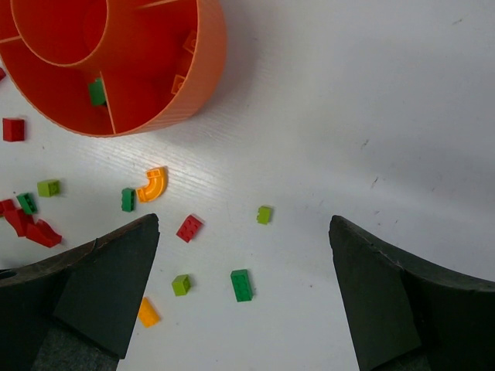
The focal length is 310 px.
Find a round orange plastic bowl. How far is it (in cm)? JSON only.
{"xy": [155, 53], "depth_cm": 22.1}
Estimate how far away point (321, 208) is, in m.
0.29
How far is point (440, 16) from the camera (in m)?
0.24
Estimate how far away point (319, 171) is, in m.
0.28
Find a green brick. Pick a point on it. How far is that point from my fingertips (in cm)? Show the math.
Where the fingertips would meet: pixel (242, 221), depth: about 14.9 cm
Green brick: pixel (240, 277), depth: about 31.1 cm
Ahead = object depth - fingertip depth = 31.1 - 14.9 = 16.2 cm
Right of the fingertips: about -0.8 cm
Down from the fingertips: about 7.8 cm
Total distance = sqrt(ahead^2 + right^2 + down^2) = sqrt(16.2^2 + (-0.8)^2 + 7.8^2) = 18.0 cm
